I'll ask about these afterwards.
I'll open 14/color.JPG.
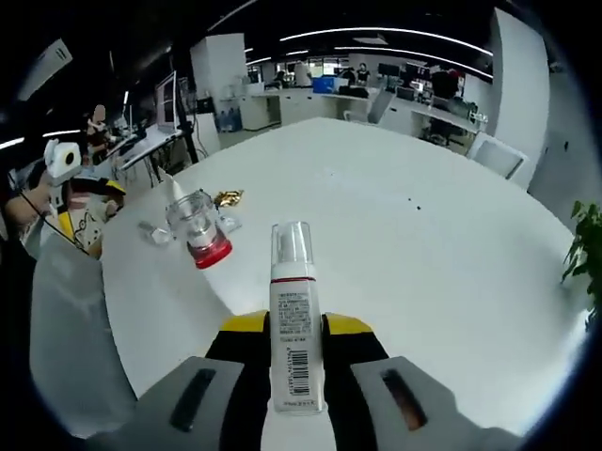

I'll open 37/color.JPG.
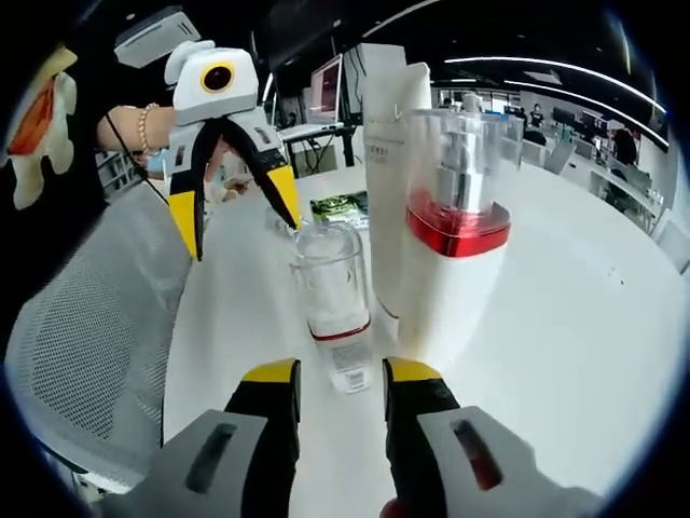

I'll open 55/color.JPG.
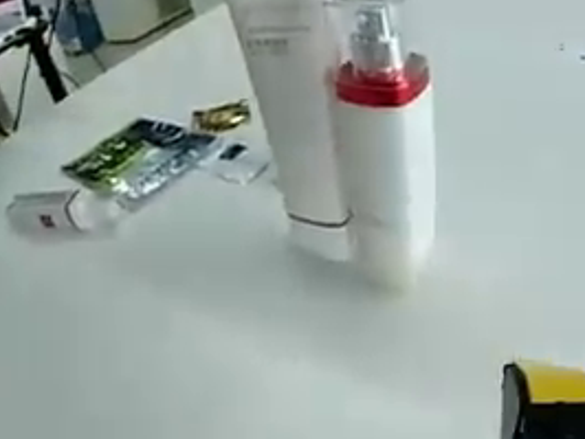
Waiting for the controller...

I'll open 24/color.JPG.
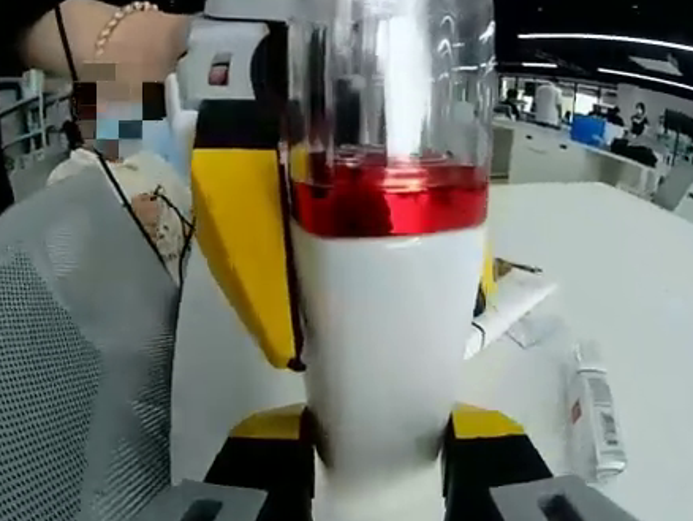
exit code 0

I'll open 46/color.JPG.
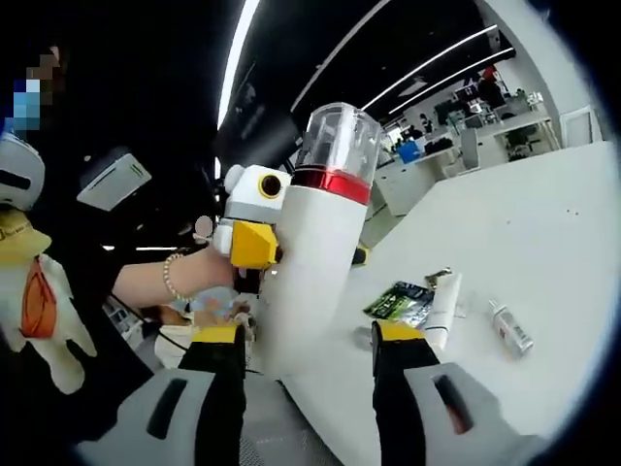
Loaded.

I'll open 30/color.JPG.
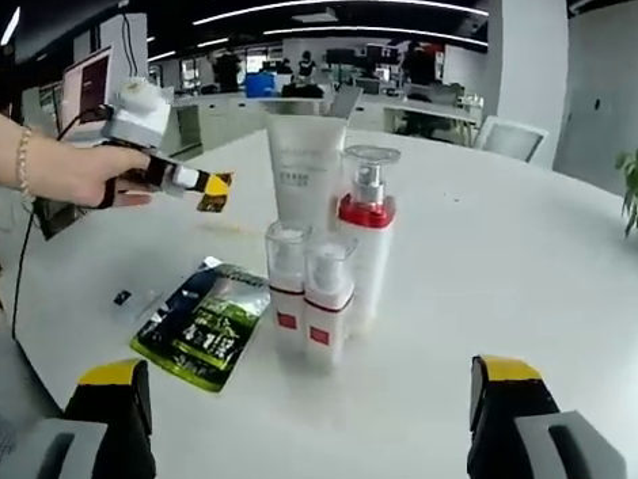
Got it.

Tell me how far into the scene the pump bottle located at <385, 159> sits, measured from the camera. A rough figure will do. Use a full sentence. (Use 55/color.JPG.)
The pump bottle located at <385, 159> lies at roughly 8 inches from the camera.
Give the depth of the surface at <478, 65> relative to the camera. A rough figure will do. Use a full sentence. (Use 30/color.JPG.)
The camera is separated from the surface at <478, 65> by 166 inches.
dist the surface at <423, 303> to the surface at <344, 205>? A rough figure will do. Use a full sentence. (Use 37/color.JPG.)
Going straight from the surface at <423, 303> to the surface at <344, 205> covers 13 inches.
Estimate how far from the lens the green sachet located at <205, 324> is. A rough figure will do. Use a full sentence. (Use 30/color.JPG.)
The z-distance from the camera to the green sachet located at <205, 324> is 10 inches.
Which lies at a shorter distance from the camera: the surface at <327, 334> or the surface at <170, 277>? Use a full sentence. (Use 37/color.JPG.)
In the depth comparison of the surface at <327, 334> and the surface at <170, 277>, the closer one is the surface at <327, 334>.
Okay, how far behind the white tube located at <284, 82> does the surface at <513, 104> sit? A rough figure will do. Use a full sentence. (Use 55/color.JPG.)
The depth of the surface at <513, 104> minus the depth of the white tube located at <284, 82> comes out to 7 inches.
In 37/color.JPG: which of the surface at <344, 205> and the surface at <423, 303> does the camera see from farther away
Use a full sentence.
Comparing how far the surface at <344, 205> and the surface at <423, 303> are from the camera, the farther is the surface at <344, 205>.
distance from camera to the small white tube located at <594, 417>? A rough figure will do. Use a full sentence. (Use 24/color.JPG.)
The camera is separated from the small white tube located at <594, 417> by 6 inches.
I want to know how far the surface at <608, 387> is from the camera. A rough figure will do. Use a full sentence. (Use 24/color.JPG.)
In camera coordinates, the surface at <608, 387> has a depth of 6 inches.
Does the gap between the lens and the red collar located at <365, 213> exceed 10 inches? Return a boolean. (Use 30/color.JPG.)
False
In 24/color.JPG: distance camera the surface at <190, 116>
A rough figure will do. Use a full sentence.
The distance from the camera to the surface at <190, 116> is 3 inches.
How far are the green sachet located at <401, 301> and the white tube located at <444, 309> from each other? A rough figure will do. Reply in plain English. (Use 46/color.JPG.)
Straight-line distance, the green sachet located at <401, 301> to the white tube located at <444, 309>: 5 inches.
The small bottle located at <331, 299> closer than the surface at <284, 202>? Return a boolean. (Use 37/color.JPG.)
True
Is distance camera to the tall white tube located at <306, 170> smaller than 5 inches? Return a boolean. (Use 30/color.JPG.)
False
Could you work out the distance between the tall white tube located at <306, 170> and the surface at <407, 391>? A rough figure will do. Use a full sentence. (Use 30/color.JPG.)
The distance from the tall white tube located at <306, 170> to the surface at <407, 391> is 8 inches.
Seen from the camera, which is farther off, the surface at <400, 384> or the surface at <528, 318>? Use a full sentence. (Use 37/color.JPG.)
Of the surface at <400, 384> and the surface at <528, 318>, the camera is farther from the surface at <528, 318>.
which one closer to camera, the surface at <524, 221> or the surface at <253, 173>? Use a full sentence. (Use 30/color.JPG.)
Between the surface at <253, 173> and the surface at <524, 221>, the nearer to the camera turns out to be the surface at <524, 221>.
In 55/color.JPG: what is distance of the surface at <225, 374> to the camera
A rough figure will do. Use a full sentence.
Relative to the camera, the surface at <225, 374> sits at a depth of 10 inches.
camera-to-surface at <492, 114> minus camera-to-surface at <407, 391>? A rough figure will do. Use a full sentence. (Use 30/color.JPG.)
The camera's distance to the surface at <492, 114> is greater than its distance to the surface at <407, 391> by 80 inches.
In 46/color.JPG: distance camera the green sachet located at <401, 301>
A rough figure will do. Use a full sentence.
The green sachet located at <401, 301> appears at a camera distance of 15 inches.
